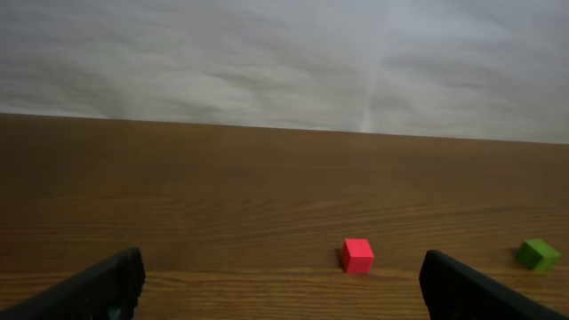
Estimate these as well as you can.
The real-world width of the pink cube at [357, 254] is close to 3 centimetres.
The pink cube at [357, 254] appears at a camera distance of 30 centimetres.
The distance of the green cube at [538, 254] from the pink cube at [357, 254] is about 23 centimetres.
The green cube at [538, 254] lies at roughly 34 centimetres from the camera.
